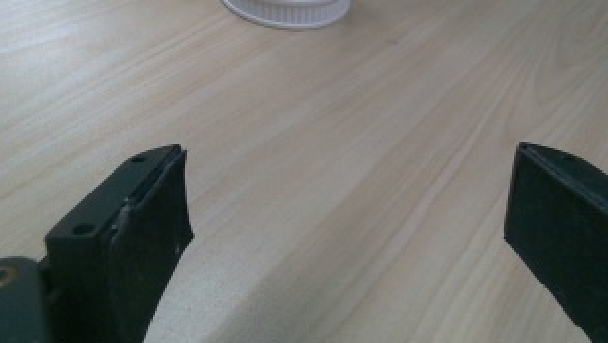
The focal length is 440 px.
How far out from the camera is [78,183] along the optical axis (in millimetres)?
157

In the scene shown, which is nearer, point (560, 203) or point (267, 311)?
point (560, 203)

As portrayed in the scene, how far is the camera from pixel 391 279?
5.92 inches

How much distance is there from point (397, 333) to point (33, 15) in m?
0.218

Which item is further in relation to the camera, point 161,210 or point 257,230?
point 257,230

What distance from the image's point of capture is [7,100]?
176 mm

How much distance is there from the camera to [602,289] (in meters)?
0.071

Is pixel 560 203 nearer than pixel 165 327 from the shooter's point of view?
Yes

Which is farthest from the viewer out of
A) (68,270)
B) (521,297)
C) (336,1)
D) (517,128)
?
(336,1)

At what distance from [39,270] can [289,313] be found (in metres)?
0.087

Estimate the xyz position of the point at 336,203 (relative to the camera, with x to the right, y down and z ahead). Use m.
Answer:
(0.012, 0.012, 0.166)

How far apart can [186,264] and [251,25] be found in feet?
0.452

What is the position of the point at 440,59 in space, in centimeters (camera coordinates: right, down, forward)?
(7.3, -6.0, 23.3)

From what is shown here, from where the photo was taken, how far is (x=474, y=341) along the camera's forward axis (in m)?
0.141

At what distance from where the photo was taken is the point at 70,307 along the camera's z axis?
0.066 m

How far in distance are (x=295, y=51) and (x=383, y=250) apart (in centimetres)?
11.4

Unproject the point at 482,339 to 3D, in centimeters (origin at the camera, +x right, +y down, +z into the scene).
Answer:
(5.6, 5.3, 14.2)

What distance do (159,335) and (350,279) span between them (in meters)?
0.061

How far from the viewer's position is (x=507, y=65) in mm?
238

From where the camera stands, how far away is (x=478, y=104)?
21.4 cm

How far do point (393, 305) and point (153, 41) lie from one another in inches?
6.36

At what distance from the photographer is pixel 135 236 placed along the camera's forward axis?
72 mm

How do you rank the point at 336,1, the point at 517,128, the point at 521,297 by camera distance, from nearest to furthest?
the point at 521,297 → the point at 517,128 → the point at 336,1
